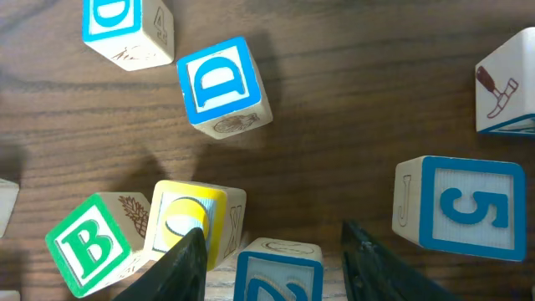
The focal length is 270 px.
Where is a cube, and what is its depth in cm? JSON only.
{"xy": [460, 216], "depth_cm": 8.2}
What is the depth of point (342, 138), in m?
0.124
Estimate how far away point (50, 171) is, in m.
0.149
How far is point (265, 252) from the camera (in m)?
0.090
